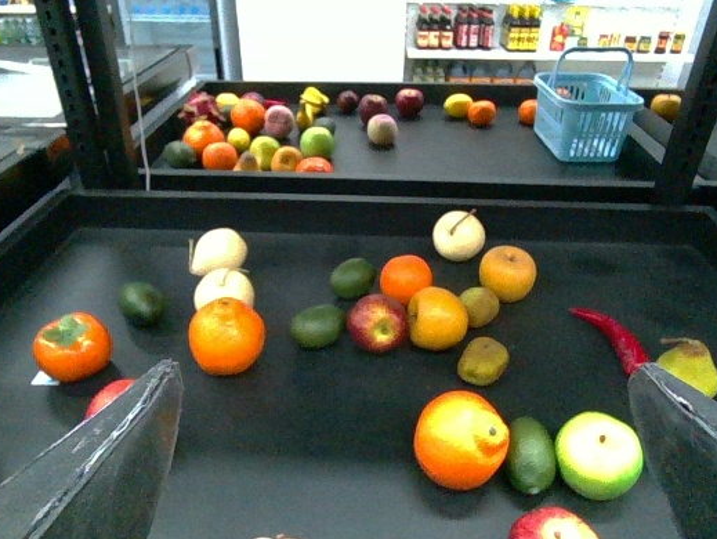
Please determine how far apart the red chilli at pixel (x=623, y=340) and the persimmon at pixel (x=71, y=346) are. I need it in centimetres. -> I get 70.4 cm.
What's farther from the viewpoint: the pear at pixel (x=688, y=366) or the nub at pixel (x=493, y=434)? -> The pear, I'd say.
Tell me the distance from the camera to the persimmon at pixel (x=71, y=346). I need it in centimetres. -> I'd estimate 66.4 cm.
